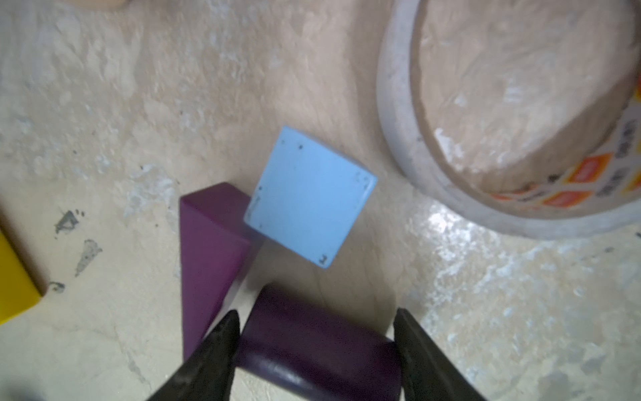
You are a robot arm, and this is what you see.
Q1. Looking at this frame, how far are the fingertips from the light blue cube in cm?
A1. 6.0 cm

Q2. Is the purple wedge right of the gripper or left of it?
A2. Left

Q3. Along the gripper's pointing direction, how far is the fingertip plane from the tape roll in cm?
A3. 2.0 cm

